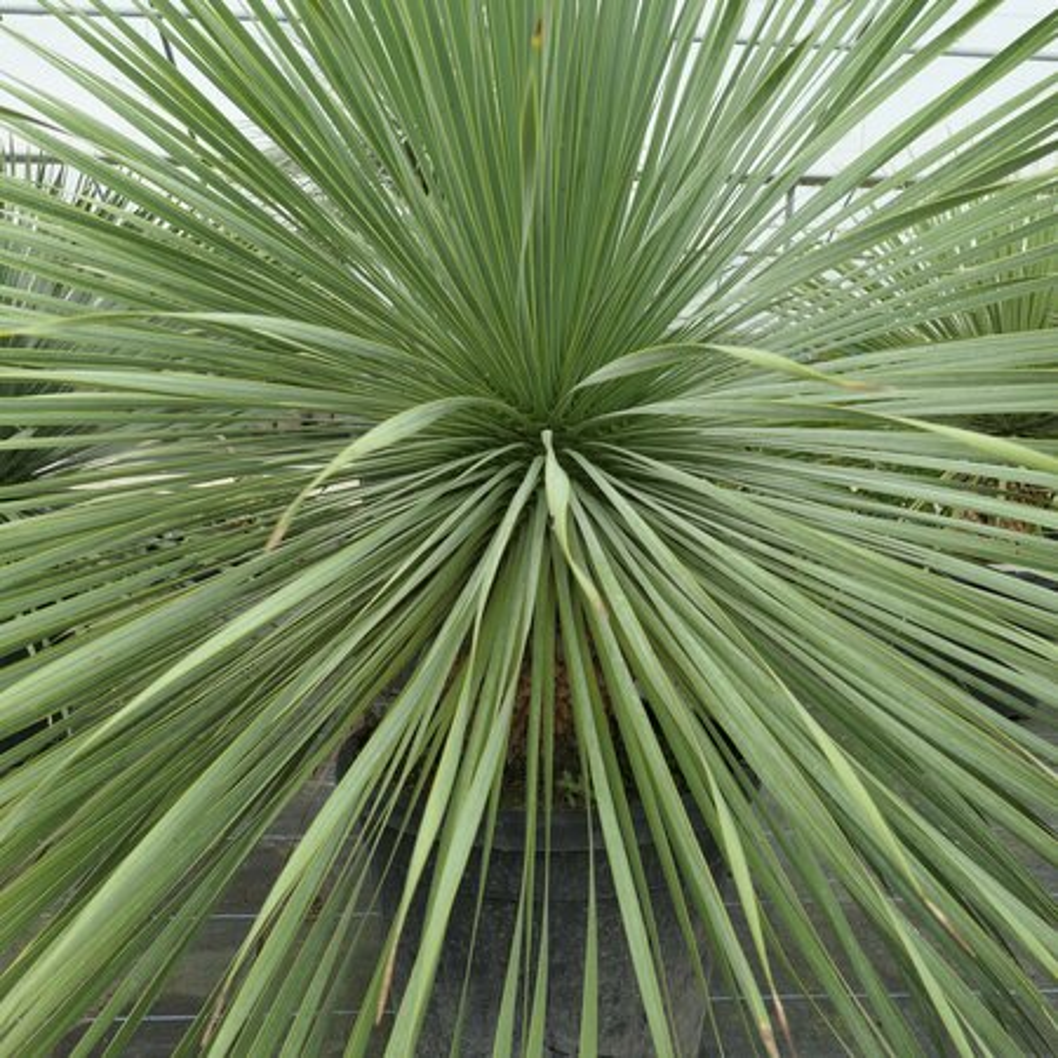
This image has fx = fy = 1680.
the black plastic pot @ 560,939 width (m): 0.42
